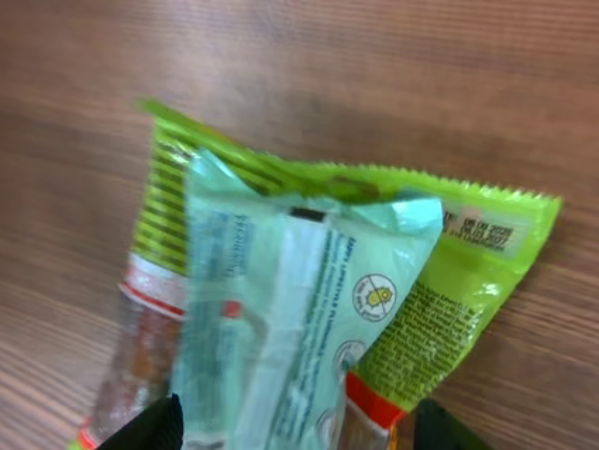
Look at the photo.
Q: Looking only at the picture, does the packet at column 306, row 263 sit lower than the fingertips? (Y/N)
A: N
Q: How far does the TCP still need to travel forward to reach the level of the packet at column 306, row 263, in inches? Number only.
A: 1.8
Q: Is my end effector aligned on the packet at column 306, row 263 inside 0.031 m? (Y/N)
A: Y
